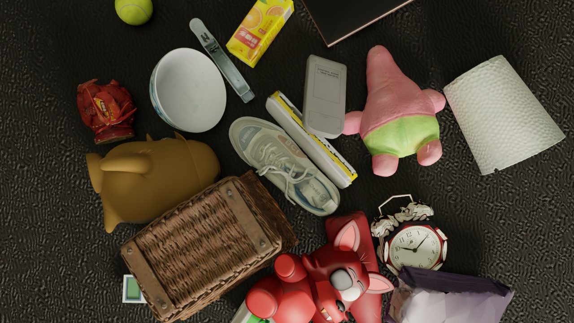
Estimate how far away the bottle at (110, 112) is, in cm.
73.0
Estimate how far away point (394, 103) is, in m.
0.663
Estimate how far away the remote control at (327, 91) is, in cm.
71.7
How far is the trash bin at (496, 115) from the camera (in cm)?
68.4
